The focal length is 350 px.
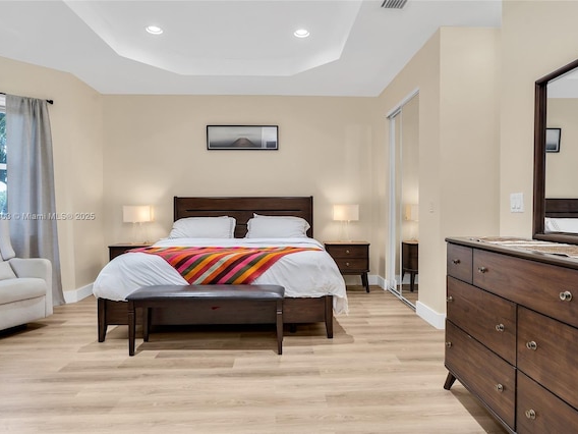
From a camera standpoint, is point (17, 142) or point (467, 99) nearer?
point (467, 99)

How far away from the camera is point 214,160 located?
5.00m

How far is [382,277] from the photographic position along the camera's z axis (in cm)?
490

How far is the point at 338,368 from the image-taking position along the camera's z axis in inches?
95.5

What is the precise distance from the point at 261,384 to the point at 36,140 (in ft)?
12.0

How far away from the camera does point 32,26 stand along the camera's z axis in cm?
317

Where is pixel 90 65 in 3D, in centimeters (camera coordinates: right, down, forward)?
(-225, -171, 399)

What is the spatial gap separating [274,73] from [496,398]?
3.97 meters

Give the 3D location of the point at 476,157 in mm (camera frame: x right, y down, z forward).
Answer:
(1669, -530, 3134)

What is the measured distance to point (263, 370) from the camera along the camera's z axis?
240cm

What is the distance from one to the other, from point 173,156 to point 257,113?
4.37 ft

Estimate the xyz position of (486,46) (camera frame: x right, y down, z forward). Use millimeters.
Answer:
(1746, -1505, 3110)

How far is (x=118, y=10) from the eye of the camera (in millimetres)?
3143

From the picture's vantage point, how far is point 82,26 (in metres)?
3.17

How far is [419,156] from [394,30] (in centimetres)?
123

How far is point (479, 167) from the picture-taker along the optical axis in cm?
314

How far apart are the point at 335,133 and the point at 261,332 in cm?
306

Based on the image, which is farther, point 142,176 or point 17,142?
point 142,176

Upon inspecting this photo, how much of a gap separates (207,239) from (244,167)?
53.1 inches

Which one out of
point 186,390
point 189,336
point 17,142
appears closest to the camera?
point 186,390

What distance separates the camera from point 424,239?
137 inches

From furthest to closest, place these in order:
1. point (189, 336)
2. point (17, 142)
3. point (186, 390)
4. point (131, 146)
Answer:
point (131, 146)
point (17, 142)
point (189, 336)
point (186, 390)

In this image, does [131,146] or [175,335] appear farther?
[131,146]
